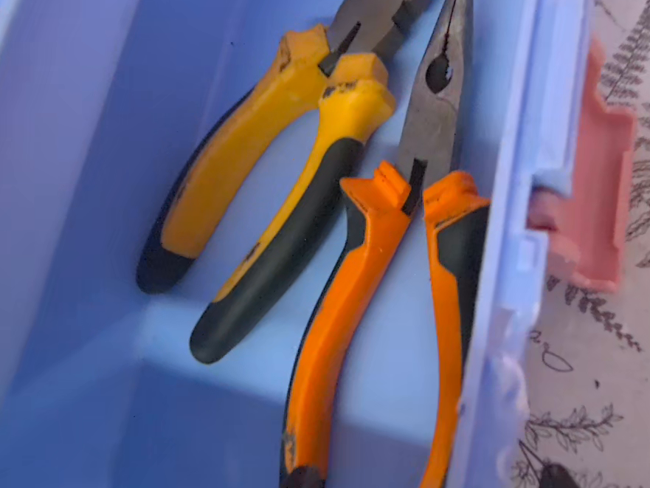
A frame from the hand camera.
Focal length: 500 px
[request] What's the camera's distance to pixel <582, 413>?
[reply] 127 mm
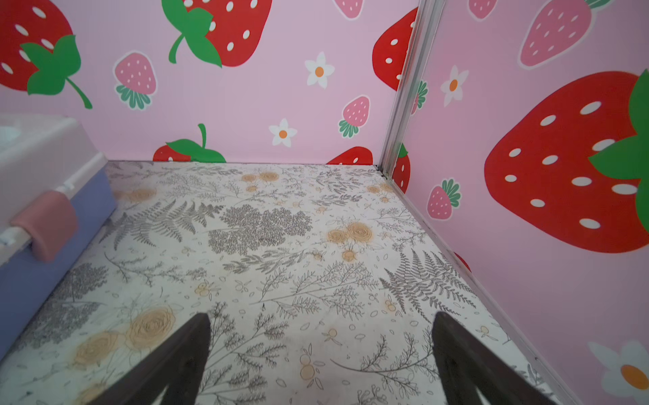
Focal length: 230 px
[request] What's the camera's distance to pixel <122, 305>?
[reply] 235 mm
